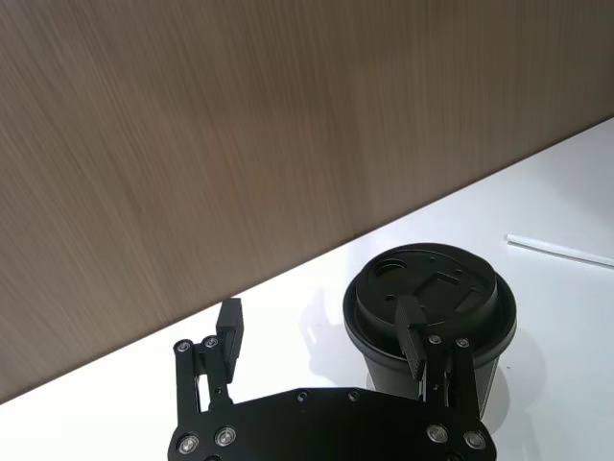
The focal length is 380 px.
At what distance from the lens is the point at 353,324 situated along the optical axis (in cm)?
19.1

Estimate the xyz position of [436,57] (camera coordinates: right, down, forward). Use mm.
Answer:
(143, -193, 414)

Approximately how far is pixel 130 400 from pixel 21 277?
0.446 ft

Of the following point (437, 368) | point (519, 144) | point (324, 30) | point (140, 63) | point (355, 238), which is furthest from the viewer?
point (519, 144)

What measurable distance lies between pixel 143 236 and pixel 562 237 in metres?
0.403

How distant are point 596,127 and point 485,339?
599 mm

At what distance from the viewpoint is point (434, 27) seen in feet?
1.308

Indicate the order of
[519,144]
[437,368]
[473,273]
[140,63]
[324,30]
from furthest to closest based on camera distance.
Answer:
[519,144] > [324,30] > [140,63] > [473,273] > [437,368]

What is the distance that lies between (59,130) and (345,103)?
0.836 feet

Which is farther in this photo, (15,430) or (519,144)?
(519,144)

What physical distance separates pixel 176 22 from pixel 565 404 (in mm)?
381

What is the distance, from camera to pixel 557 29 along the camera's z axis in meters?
0.484

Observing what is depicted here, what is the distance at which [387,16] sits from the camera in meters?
0.371

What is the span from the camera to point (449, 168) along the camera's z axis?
19.18 inches

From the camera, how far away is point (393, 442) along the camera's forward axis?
10.2 centimetres

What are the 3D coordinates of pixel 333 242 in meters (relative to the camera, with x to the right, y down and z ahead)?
(0.032, 0.012, 0.444)

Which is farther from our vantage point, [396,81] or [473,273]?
[396,81]

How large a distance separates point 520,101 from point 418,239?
0.261 m

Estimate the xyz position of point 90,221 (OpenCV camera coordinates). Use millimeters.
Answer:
(-182, -9, 317)

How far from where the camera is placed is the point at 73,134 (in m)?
0.288

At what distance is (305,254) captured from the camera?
17.04 inches

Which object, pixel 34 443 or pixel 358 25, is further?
pixel 358 25

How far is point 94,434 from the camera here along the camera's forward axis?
0.951ft
